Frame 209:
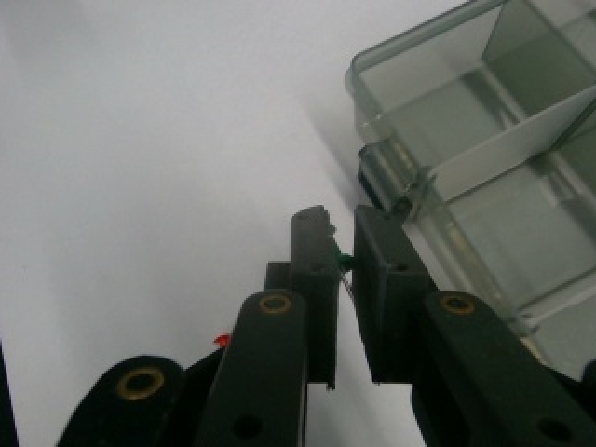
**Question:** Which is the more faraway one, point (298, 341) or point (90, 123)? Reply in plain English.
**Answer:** I'd go with point (90, 123).

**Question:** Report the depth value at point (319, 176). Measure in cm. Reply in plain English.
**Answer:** Somewhere near 17 cm.

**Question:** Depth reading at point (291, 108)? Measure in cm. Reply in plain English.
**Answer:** Point (291, 108) sits about 18 cm away.

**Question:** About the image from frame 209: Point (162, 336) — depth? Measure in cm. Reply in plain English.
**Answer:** It's about 16 cm away.

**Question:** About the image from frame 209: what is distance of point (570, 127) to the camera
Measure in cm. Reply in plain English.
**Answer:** 14 cm from the camera.

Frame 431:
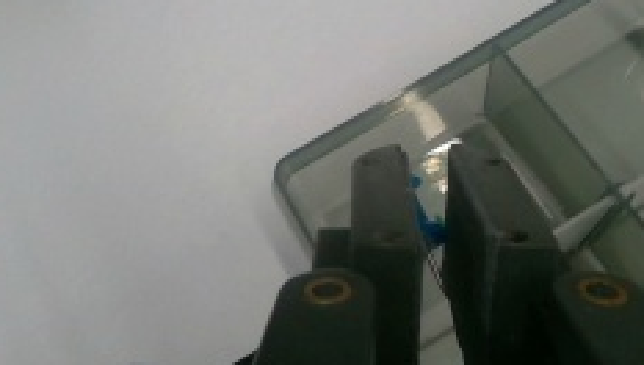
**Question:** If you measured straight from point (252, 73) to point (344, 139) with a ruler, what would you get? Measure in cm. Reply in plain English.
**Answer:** 7 cm or so.

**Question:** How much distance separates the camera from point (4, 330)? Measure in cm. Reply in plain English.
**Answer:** It's about 19 cm away.

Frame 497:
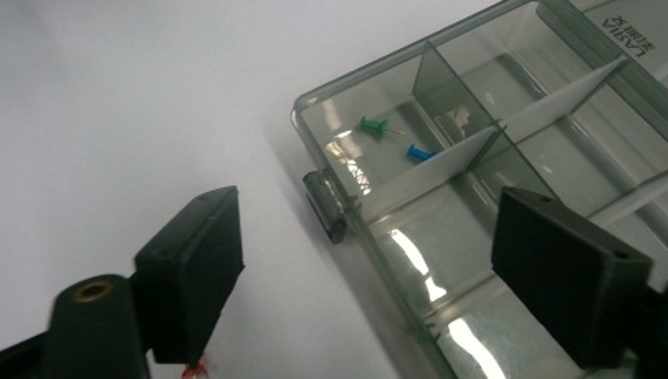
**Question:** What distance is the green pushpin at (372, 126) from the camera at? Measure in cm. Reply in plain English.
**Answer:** 18 cm from the camera.

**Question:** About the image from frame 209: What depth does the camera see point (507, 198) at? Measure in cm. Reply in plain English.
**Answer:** The depth is 15 cm.

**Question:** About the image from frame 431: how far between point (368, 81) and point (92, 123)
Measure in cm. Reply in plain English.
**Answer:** That's roughly 9 cm.

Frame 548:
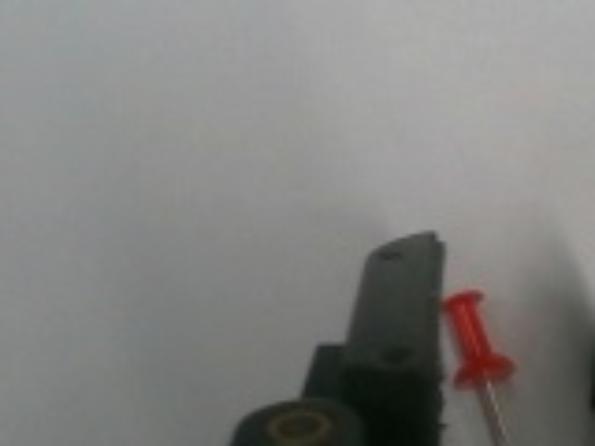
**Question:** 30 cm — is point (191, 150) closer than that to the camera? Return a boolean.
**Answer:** true

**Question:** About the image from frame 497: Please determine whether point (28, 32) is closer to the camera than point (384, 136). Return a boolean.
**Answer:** false

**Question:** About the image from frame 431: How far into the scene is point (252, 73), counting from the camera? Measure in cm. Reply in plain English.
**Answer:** I'd estimate 20 cm.

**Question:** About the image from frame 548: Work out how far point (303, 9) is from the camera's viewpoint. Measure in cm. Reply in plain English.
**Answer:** 14 cm or so.

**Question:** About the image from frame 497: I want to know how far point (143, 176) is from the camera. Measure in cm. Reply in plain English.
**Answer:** That's 18 cm.

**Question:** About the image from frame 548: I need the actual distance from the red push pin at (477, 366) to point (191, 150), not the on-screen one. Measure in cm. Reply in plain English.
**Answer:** ~6 cm

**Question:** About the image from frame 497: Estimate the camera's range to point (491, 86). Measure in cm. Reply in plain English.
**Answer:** I'd say 19 cm.

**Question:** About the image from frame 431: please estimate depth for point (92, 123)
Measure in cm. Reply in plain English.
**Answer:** About 21 cm from the camera.

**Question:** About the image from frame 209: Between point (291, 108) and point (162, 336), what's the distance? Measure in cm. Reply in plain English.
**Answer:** About 11 cm.

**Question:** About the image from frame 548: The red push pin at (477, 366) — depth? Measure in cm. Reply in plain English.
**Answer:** The red push pin at (477, 366) sits about 11 cm away.

